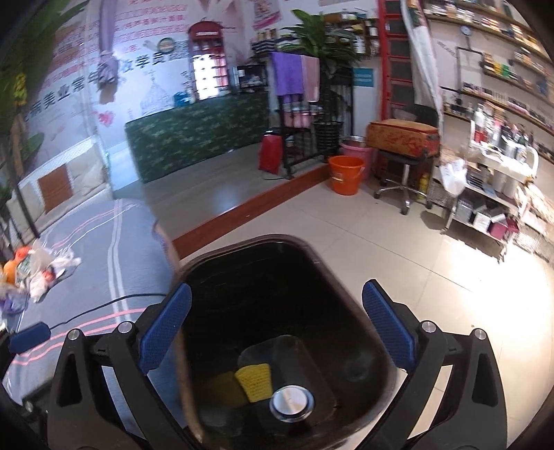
the spot at (198, 131) farther than the spot at (358, 254) by: 1.09 meters
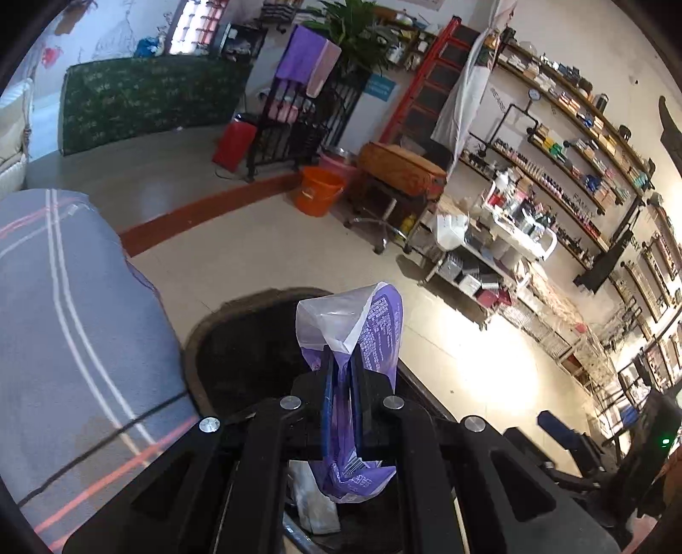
the spot at (294, 220) farther than the spot at (363, 378) by: 1.44 meters
